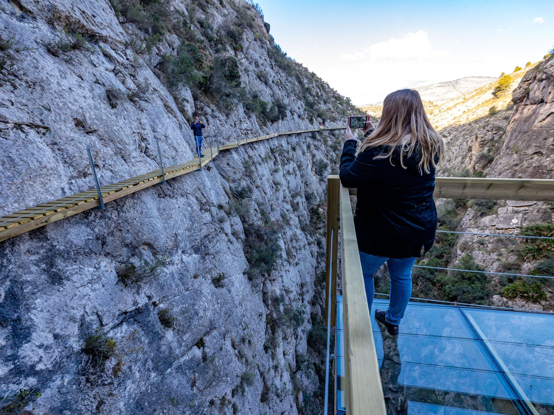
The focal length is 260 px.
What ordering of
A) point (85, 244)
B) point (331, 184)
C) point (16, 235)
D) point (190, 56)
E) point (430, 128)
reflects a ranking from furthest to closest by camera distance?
point (190, 56) > point (85, 244) > point (16, 235) > point (331, 184) > point (430, 128)

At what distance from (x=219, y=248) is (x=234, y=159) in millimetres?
4916

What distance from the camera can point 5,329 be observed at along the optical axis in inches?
110

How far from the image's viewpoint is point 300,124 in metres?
21.6

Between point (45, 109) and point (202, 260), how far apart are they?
377cm

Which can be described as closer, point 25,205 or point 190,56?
point 25,205

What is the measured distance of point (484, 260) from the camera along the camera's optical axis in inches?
401

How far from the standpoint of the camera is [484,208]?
11735 mm

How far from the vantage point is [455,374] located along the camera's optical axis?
186cm

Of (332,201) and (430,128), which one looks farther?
(332,201)

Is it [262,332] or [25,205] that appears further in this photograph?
[262,332]

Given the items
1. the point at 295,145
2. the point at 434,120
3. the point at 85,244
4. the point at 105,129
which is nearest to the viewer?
the point at 85,244

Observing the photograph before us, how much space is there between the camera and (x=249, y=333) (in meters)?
6.61

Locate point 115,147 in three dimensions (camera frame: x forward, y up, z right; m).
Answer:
(5.10, 1.16, -3.10)

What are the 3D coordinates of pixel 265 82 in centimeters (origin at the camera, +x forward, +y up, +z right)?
(1783, 866, -76)

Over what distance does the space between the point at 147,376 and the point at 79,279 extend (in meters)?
1.73

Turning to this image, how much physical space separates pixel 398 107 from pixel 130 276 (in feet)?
14.3

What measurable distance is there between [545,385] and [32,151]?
603 cm

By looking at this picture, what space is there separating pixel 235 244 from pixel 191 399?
3830mm

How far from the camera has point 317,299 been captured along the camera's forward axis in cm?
1298

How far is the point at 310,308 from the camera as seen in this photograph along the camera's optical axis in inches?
477

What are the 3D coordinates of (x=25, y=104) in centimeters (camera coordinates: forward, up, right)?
(394, 153, -370)

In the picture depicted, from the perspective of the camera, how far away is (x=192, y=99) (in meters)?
9.96
